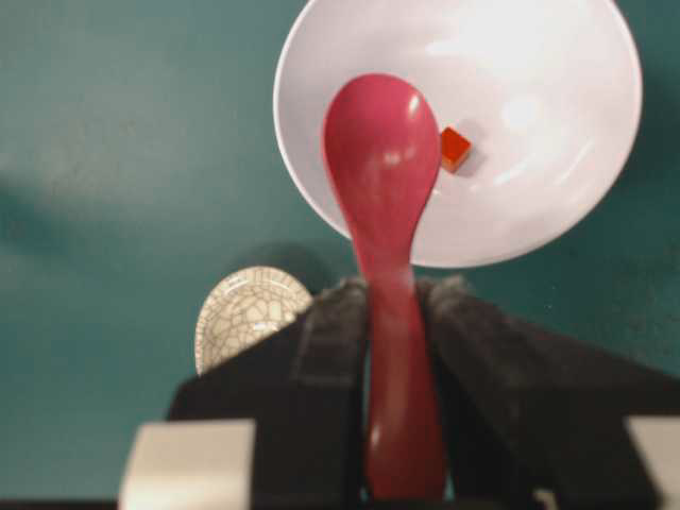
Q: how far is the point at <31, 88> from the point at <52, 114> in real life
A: 0.022 m.
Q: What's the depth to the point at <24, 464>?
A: 0.363 m.
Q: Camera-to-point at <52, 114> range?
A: 0.399 m.
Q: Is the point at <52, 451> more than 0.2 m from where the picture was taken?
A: Yes.
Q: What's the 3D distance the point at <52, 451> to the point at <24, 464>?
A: 0.017 m.
